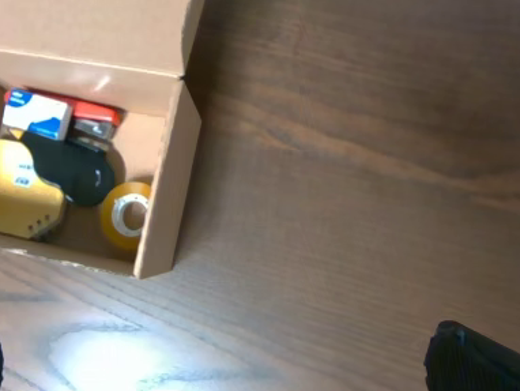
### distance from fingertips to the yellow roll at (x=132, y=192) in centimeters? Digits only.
28.2

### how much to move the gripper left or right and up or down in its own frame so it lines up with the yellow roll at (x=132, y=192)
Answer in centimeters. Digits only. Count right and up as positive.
(-6.4, -7.8)

